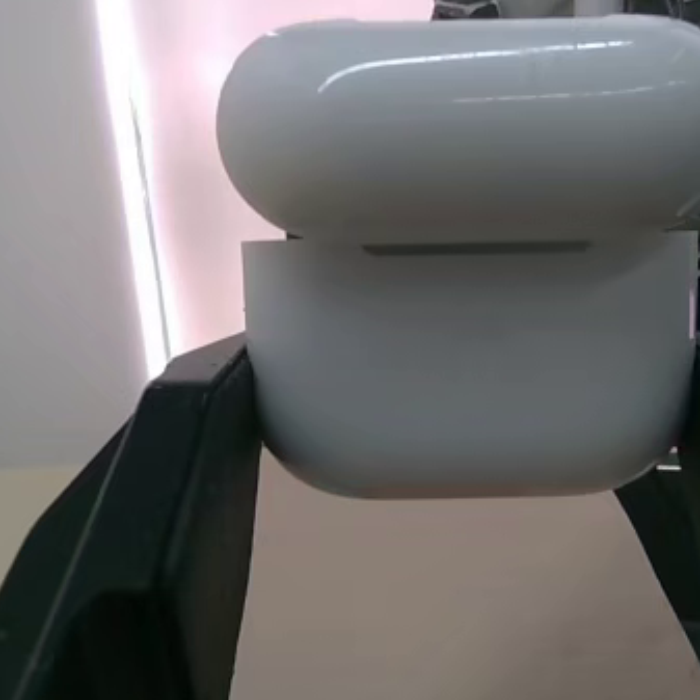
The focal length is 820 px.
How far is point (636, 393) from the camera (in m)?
0.086
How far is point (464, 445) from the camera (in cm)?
9.0
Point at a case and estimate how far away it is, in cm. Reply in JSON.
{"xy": [474, 379], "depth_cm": 8.8}
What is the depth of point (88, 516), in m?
0.065
